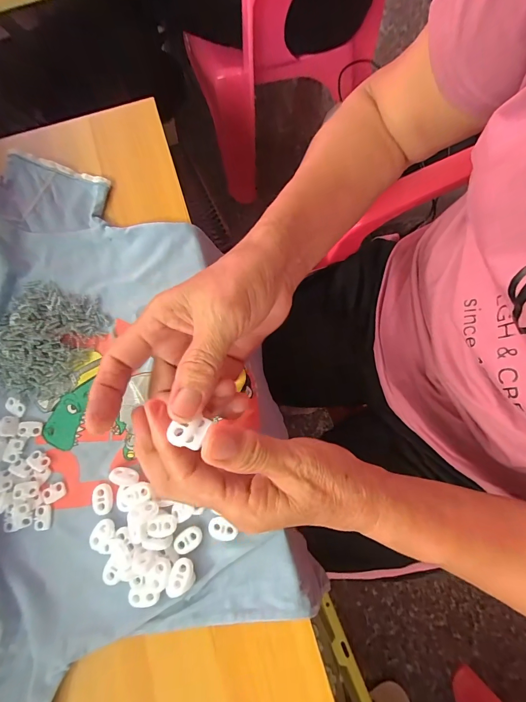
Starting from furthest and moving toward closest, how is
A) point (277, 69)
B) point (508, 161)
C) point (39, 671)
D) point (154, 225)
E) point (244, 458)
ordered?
point (277, 69)
point (154, 225)
point (39, 671)
point (508, 161)
point (244, 458)

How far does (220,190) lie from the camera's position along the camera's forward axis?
1.099 metres

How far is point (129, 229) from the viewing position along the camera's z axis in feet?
1.066

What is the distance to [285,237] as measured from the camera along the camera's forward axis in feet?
0.755

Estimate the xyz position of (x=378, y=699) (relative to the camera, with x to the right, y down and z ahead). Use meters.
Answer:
(0.219, 0.665, 0.641)

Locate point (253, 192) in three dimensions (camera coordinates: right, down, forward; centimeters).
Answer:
(-3.0, -52.8, 111.8)

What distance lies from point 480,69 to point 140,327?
267 millimetres

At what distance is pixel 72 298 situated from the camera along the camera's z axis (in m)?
0.309

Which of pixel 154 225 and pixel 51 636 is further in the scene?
pixel 154 225

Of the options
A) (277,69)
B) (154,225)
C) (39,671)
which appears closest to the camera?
(39,671)

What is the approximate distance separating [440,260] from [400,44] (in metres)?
1.229

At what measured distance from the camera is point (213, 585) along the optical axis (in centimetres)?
25.0

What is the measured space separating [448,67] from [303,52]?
567 mm

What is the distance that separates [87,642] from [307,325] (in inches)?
14.15

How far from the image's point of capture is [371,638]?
68.5cm

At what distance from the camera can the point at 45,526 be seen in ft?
0.868

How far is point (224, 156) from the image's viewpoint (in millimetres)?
965

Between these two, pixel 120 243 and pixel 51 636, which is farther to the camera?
pixel 120 243

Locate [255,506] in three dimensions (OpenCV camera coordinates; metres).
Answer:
(-0.004, 0.085, 0.184)

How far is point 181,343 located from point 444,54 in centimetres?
26.0

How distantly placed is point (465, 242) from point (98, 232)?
334 mm

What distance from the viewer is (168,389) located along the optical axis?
0.709 ft

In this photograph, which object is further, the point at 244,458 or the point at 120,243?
the point at 120,243
